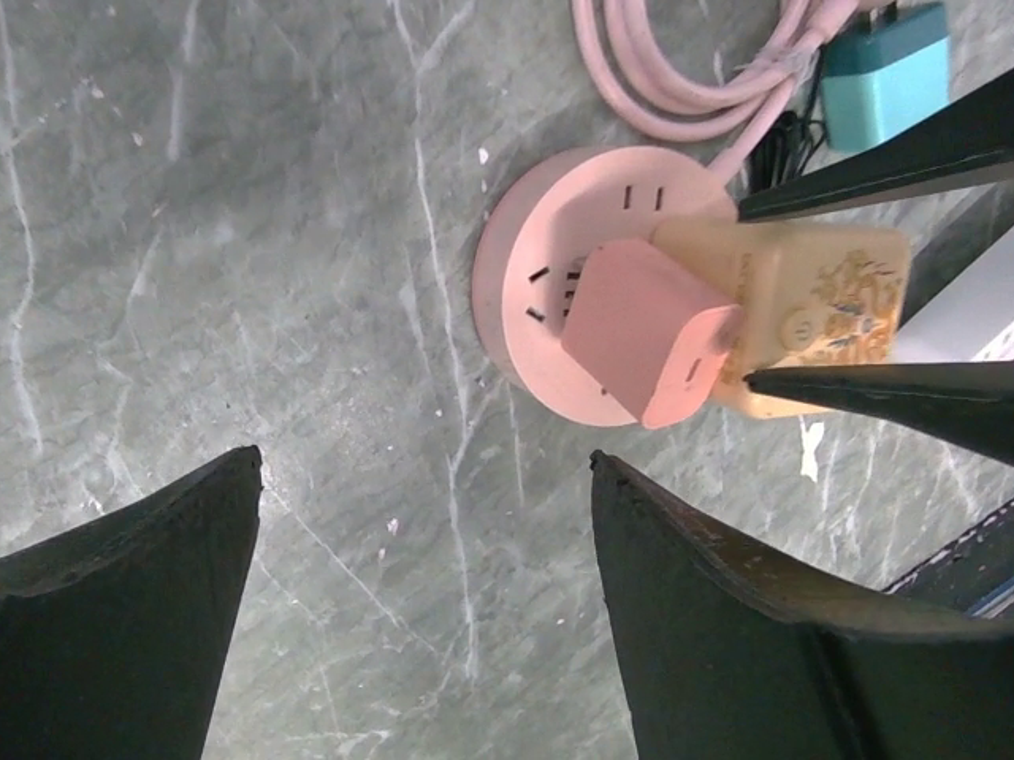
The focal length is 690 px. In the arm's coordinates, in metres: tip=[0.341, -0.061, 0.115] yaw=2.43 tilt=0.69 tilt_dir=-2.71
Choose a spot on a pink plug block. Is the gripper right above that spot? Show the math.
Pink plug block: pixel (653, 323)
Going straight down, the gripper lands at: (341, 357)
Error right in the picture ≈ 0.073 m
Error up in the picture ≈ 0.022 m
Picture right, in the arm's axes = (cos(yaw), sin(yaw)) = (cos(2.43), sin(2.43)) = (-0.757, 0.653)
Picture up, in the arm's axes = (-sin(yaw), cos(yaw)) = (-0.653, -0.757)
Move = error right * picture right + error up * picture up = 0.073 * (-0.757, 0.653) + 0.022 * (-0.653, -0.757) = (-0.070, 0.031) m
Target = tip + move = (0.341, -0.061) + (-0.070, 0.031) = (0.271, -0.030) m
Distance to move = sqrt((-0.070)^2 + 0.031^2) = 0.077 m
Lined up (within 0.02 m)? 0.077 >= 0.02, so no
